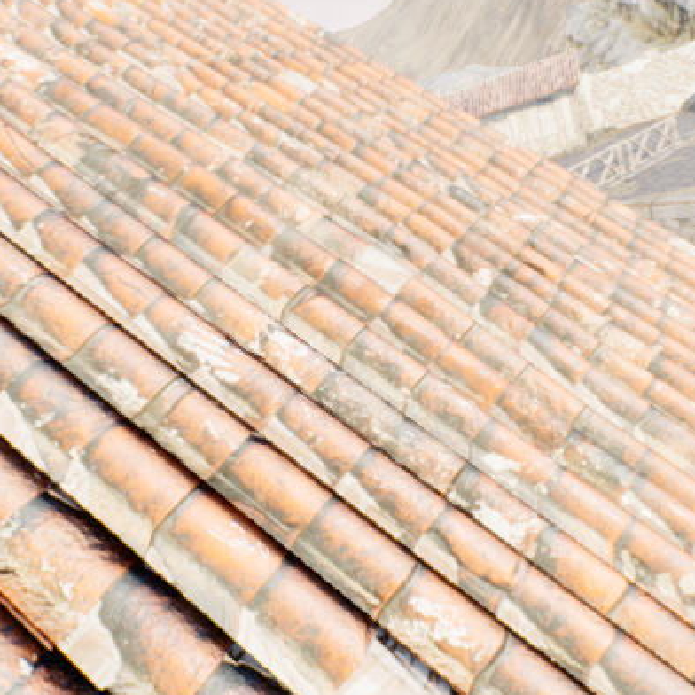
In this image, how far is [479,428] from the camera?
1.60 m

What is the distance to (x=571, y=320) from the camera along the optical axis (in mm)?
2282

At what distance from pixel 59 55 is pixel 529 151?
2.60 m

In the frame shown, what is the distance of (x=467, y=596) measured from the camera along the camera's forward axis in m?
1.21

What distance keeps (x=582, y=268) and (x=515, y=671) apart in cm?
188

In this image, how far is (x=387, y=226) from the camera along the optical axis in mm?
2189

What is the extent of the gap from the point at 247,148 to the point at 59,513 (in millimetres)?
1664

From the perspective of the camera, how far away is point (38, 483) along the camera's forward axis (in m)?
1.07

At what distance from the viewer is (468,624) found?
1.16m

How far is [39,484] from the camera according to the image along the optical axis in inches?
42.0

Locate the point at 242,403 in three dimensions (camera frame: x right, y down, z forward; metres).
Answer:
(-0.26, 0.14, 1.40)

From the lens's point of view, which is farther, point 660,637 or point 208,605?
point 660,637

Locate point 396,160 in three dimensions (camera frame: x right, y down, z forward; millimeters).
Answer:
(235, -910, 2726)

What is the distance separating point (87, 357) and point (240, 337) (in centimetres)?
41

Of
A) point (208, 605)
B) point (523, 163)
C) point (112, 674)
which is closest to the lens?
point (112, 674)

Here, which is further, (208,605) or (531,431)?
(531,431)

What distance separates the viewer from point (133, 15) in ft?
9.27

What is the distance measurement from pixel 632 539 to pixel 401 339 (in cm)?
83

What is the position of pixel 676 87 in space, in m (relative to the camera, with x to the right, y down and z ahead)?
(16.63, -13.18, 28.60)

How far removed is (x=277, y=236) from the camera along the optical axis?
6.22ft

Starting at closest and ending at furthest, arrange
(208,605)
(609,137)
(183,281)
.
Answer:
(208,605) → (183,281) → (609,137)

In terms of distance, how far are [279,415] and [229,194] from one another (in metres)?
0.92
